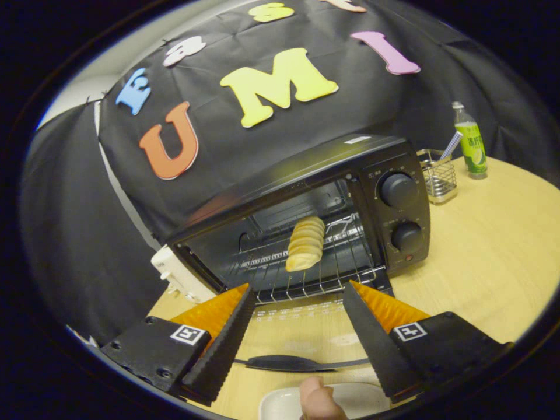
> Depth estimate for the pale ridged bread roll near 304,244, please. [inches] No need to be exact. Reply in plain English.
About 9 inches from the camera.
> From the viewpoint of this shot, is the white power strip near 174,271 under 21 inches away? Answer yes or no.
Yes.
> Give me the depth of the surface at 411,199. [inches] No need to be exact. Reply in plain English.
That's 5 inches.
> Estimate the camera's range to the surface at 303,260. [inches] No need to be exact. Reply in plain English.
Looks like 8 inches.
